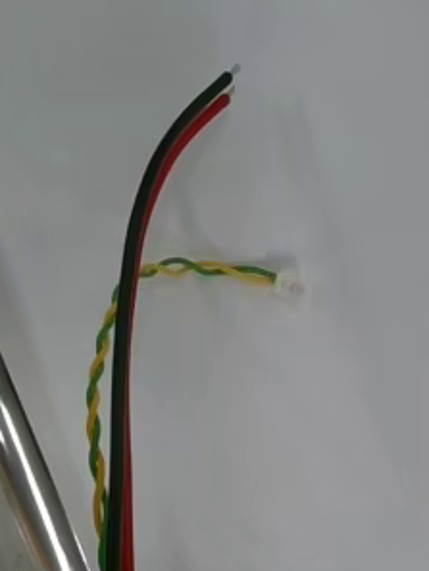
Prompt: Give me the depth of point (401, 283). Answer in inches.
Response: 5.5 in.

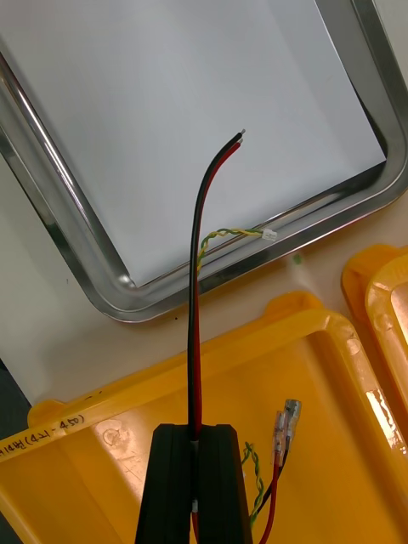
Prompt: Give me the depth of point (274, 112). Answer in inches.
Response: 9.5 in.

